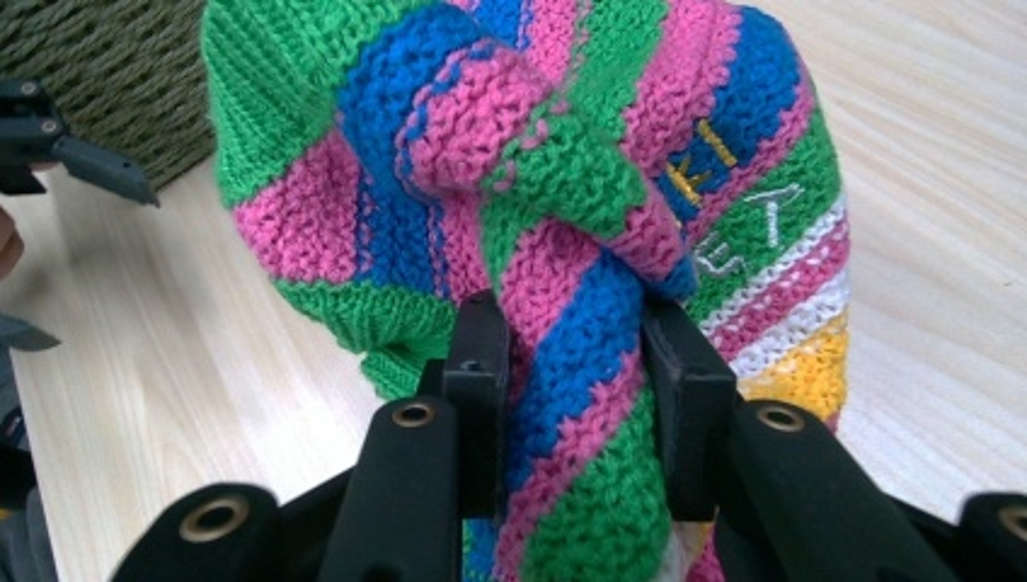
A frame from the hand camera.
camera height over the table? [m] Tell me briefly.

The lens's height over the table is 0.218 meters.

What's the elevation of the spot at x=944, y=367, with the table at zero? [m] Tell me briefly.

Relative to the table, the height of the spot at x=944, y=367 is 0.000 meters.

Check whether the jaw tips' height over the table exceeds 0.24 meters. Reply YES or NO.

NO

